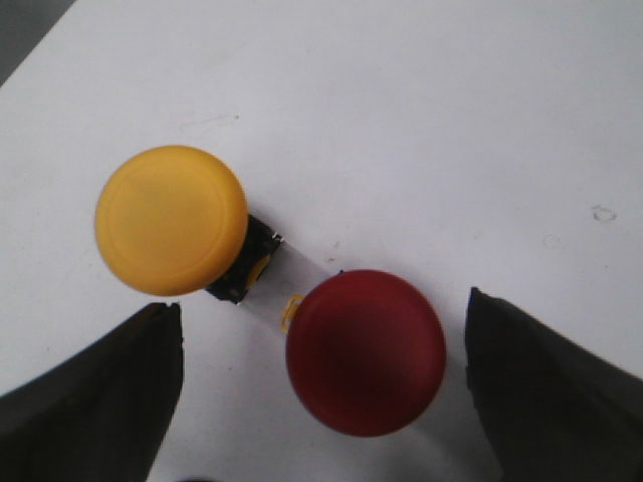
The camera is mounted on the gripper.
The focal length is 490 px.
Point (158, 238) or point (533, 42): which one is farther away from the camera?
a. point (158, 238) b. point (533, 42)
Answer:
b. point (533, 42)
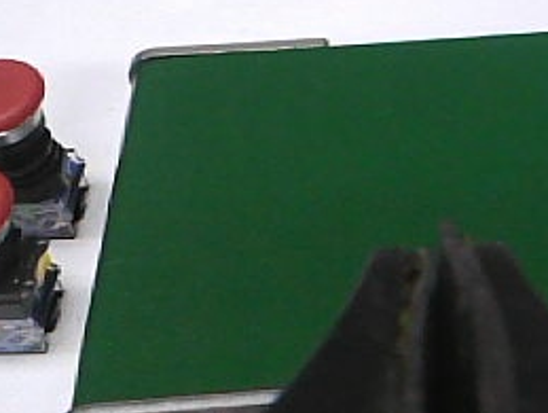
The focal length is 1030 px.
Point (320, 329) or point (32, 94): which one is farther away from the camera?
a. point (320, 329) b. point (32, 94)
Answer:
b. point (32, 94)
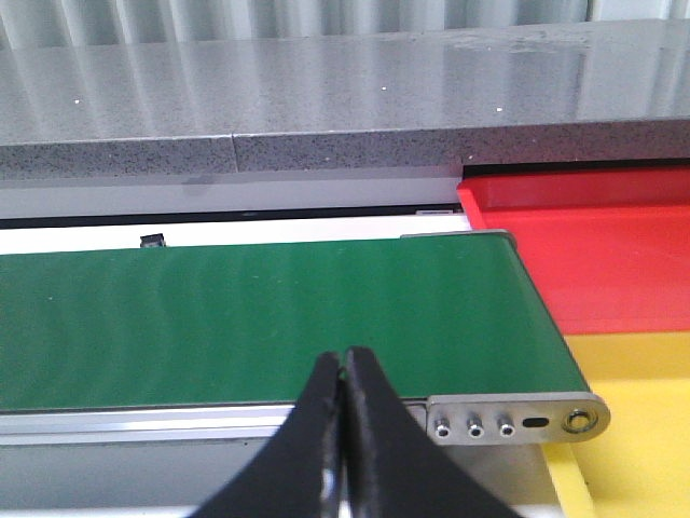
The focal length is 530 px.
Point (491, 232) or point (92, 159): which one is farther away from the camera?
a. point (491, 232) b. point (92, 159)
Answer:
b. point (92, 159)
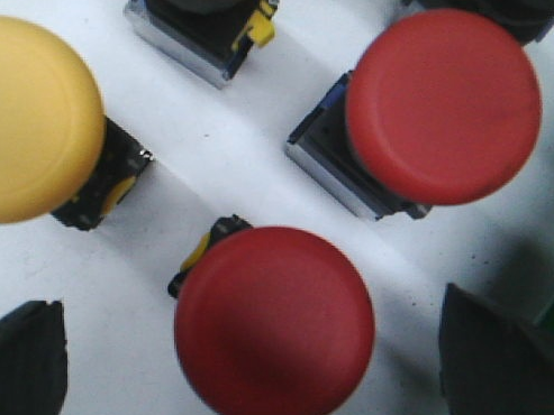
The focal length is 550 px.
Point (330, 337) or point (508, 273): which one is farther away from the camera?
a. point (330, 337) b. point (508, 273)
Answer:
b. point (508, 273)
